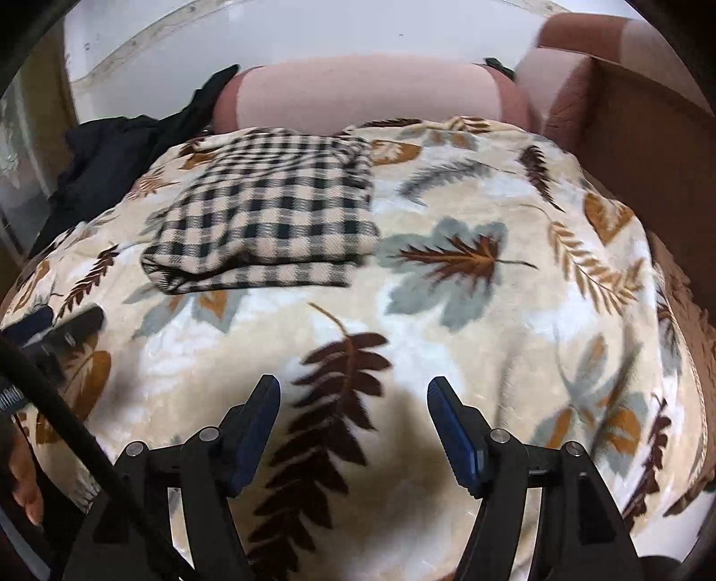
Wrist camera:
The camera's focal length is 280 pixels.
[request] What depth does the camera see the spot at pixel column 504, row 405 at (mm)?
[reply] Approximately 144 millimeters.
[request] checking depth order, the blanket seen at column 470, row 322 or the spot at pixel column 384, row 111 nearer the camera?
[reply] The blanket seen at column 470, row 322, I think.
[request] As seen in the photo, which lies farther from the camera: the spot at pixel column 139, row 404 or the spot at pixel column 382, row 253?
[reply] The spot at pixel column 382, row 253 is more distant.
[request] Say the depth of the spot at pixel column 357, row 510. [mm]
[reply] Its depth is about 116 millimeters.
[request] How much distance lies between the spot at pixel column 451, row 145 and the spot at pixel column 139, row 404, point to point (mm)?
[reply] They're about 616 millimeters apart.
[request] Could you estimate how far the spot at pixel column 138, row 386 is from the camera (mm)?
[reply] It's 159 millimeters away.
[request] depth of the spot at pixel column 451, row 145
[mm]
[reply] About 457 millimeters.
